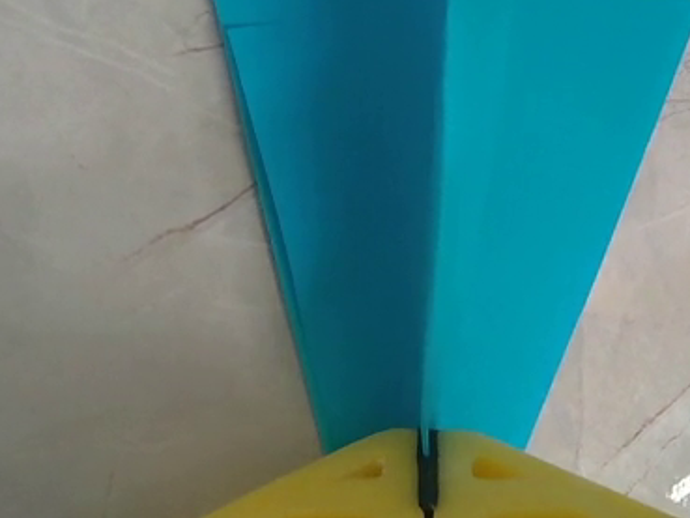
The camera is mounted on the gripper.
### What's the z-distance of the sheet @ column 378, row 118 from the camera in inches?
About 3.5 in from the camera.

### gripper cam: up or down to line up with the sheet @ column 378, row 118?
Up.

